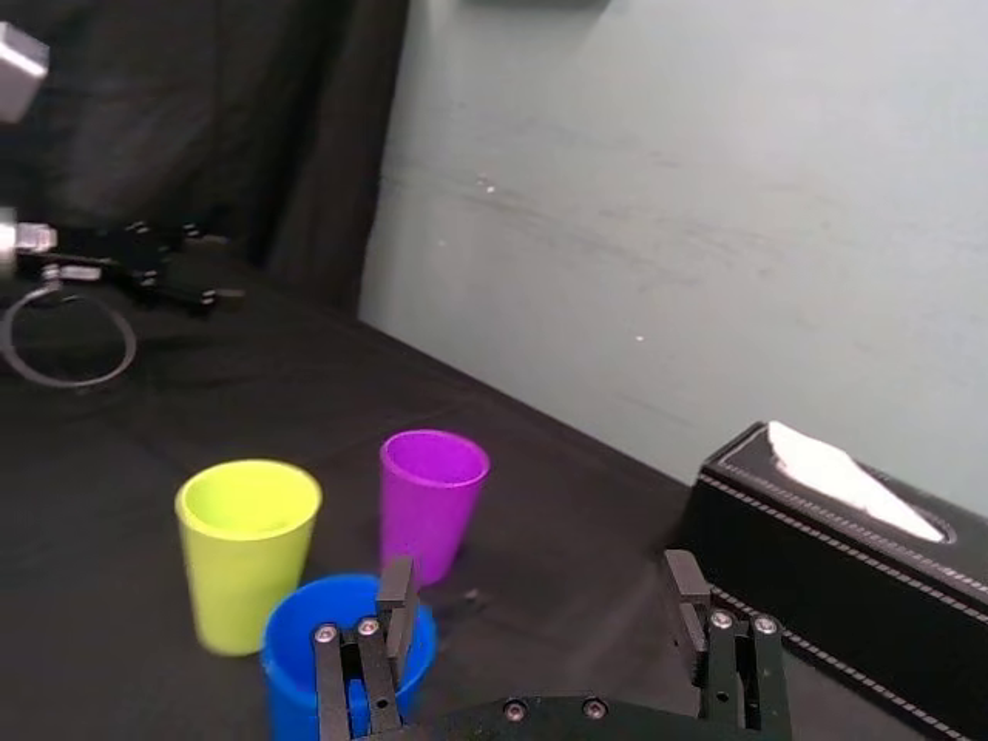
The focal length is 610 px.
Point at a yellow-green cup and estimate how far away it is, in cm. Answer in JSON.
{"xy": [249, 542], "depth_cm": 26.5}
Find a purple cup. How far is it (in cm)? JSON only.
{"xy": [429, 496], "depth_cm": 34.0}
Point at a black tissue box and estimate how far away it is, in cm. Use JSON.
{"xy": [832, 554], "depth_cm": 36.2}
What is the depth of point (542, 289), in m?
0.94
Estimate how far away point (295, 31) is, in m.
0.86
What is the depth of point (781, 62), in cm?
68.6
